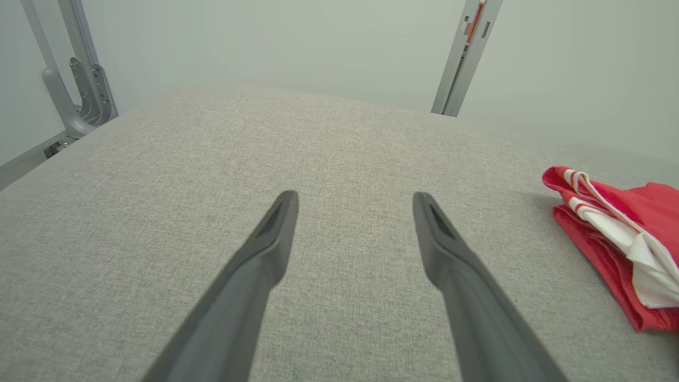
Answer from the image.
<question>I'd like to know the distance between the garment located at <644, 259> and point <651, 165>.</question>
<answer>39.0cm.</answer>
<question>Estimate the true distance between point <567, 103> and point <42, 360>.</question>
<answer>101.3cm.</answer>
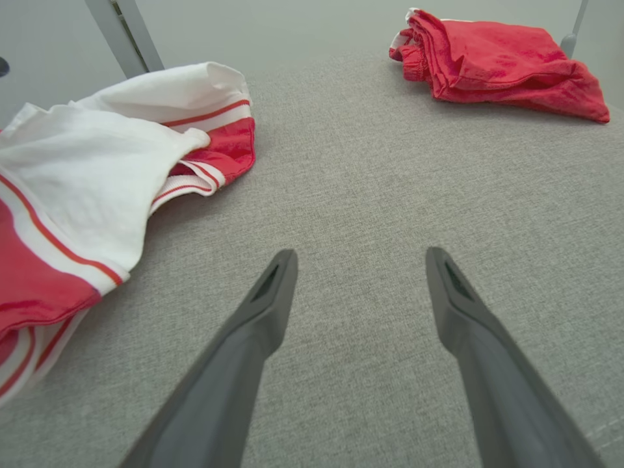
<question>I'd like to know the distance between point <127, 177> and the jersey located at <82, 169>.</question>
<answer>3.6cm.</answer>
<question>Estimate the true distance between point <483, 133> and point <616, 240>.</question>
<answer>11.6cm.</answer>
